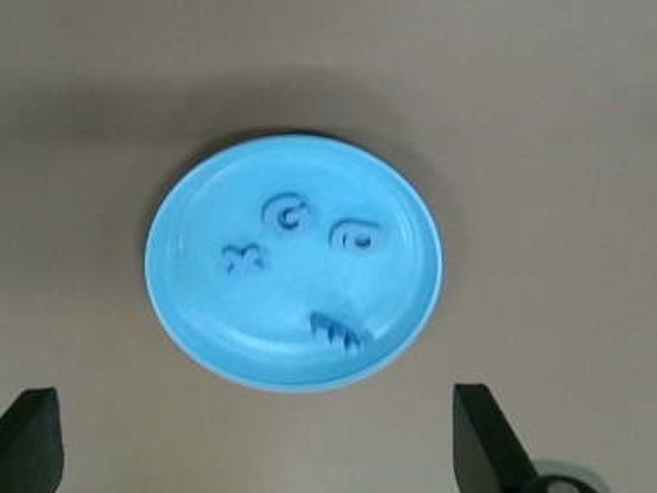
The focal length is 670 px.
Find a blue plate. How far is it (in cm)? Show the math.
Location: (294, 259)
Edges: (145, 262), (440, 262)
Apparent size = 440 - 145 = 295 px
True size ≈ 19.7 cm
Depth = focal length × true size / apparent size = 670 × 19.7 / 295 = 44.7 cm
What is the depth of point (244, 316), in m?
0.481
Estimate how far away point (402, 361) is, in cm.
50.3
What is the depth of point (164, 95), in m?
0.424
